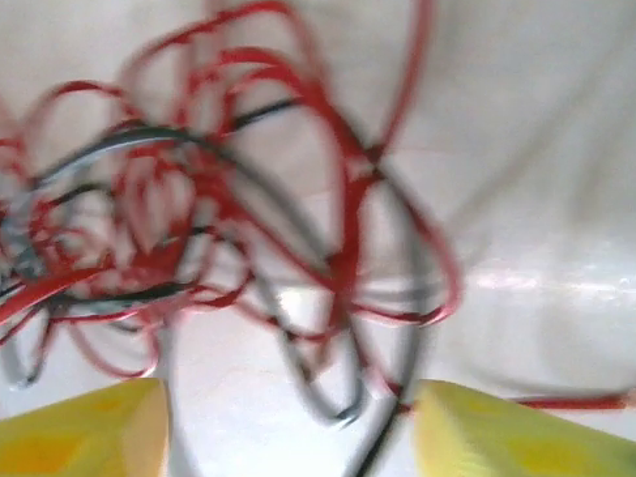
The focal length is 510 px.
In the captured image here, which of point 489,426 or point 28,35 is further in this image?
point 28,35

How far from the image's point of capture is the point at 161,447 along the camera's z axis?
0.089 m

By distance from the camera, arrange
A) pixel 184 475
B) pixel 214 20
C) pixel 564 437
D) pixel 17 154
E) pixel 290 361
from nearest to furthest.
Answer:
pixel 564 437 → pixel 214 20 → pixel 290 361 → pixel 17 154 → pixel 184 475

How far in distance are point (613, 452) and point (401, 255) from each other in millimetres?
82

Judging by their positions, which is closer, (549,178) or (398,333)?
(549,178)

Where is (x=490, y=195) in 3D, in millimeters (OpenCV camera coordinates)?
(42, -11, 128)

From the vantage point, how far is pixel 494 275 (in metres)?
0.136

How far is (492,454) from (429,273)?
3.13 inches

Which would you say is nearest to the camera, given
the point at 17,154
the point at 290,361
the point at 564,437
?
the point at 564,437

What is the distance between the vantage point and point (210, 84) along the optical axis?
0.155 m

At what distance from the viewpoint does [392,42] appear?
0.124m

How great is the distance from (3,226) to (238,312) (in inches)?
5.37

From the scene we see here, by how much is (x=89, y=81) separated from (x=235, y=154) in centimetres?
7.0

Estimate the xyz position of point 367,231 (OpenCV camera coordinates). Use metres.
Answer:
(0.014, -0.002, 0.149)

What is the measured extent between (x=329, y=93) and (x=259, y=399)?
0.418 feet

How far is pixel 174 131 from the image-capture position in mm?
160

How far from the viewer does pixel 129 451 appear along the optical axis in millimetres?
72

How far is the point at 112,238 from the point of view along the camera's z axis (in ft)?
0.677

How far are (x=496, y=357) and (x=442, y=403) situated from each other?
0.230 feet

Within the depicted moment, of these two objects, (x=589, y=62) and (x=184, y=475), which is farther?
(x=184, y=475)

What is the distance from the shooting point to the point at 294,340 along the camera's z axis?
0.178 m

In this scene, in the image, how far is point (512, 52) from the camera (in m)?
0.112

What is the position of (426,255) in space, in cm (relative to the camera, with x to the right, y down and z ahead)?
(3.0, 0.5, 14.3)
